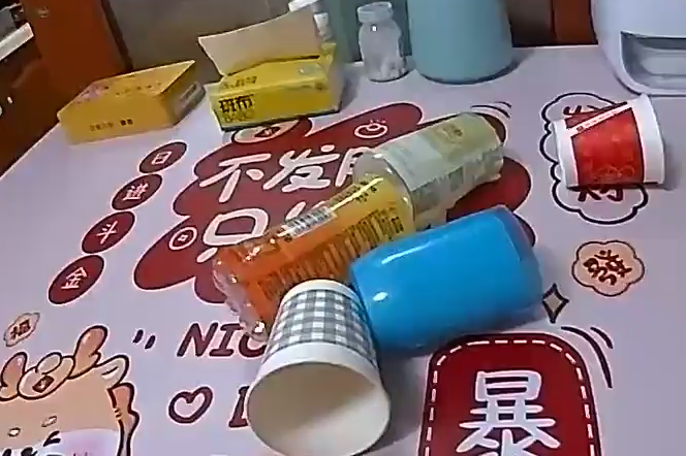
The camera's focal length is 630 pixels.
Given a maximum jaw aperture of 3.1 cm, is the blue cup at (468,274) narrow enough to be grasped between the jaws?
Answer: no
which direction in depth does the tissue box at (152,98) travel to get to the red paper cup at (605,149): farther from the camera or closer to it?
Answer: closer
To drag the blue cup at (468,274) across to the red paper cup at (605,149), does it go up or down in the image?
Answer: up
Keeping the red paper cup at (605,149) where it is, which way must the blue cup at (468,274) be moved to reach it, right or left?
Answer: right
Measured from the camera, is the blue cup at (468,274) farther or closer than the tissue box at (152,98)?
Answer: closer
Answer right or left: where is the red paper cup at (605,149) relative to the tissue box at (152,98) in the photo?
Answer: right
